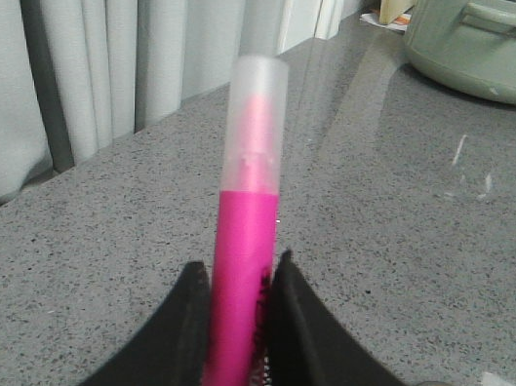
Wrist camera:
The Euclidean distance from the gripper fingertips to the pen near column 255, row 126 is 0.041 metres.
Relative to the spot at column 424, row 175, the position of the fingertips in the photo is lower.
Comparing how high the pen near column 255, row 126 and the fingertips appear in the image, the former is higher.
